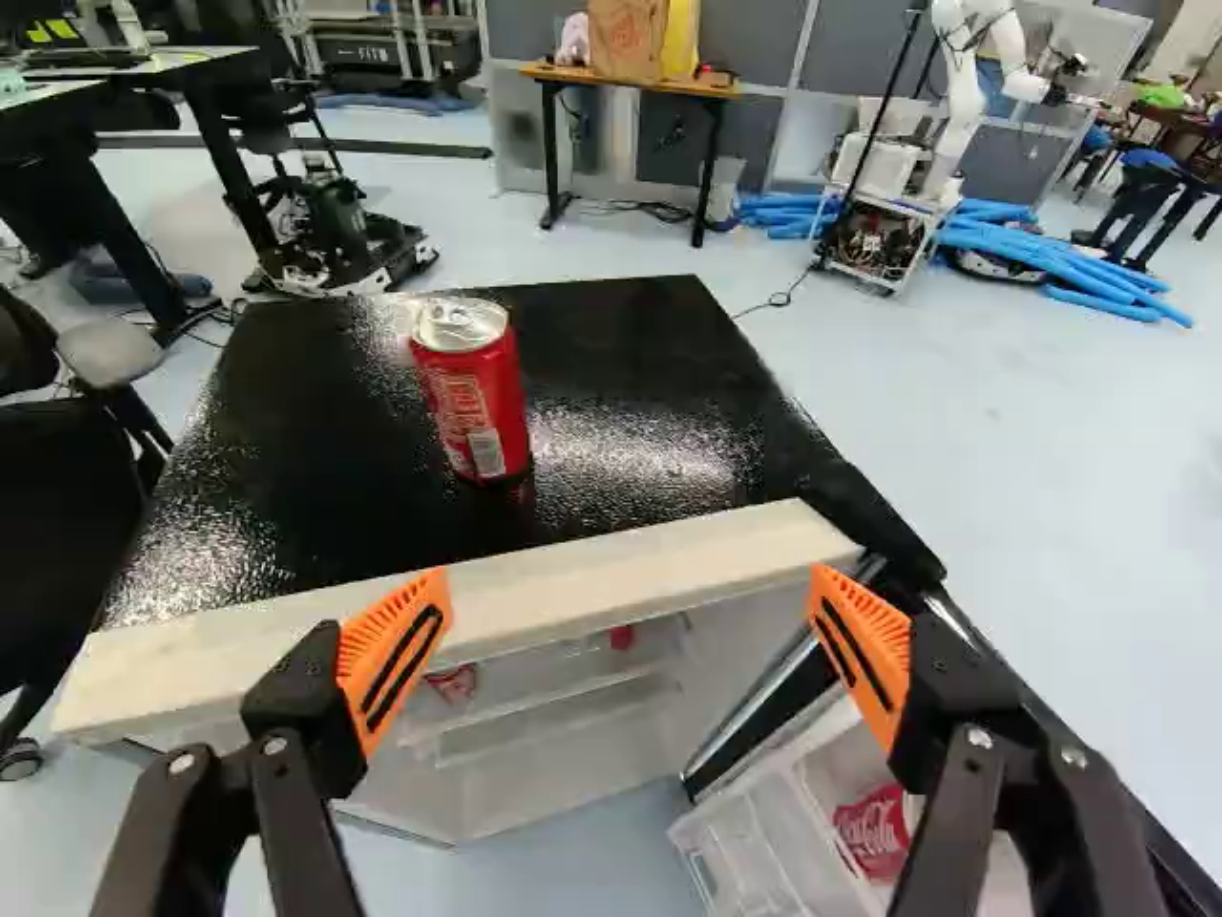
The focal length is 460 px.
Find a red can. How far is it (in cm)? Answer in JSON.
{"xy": [464, 348], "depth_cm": 24.5}
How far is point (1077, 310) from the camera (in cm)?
251.3
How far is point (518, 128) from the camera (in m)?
2.827
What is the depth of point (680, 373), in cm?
40.6
